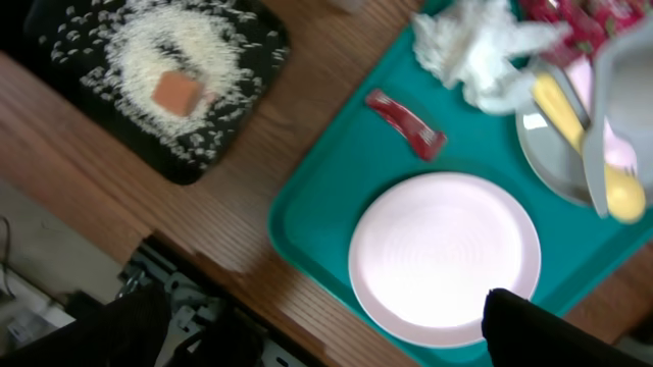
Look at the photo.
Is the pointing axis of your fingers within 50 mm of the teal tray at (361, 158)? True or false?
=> false
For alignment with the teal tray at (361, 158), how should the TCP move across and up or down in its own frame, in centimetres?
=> right 3.5 cm; down 5.4 cm
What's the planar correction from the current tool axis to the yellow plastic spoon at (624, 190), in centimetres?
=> right 26.7 cm; down 6.2 cm
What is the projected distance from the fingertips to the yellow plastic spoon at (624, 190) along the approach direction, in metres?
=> 0.192 m
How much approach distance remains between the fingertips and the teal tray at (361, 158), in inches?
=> 9.7 in
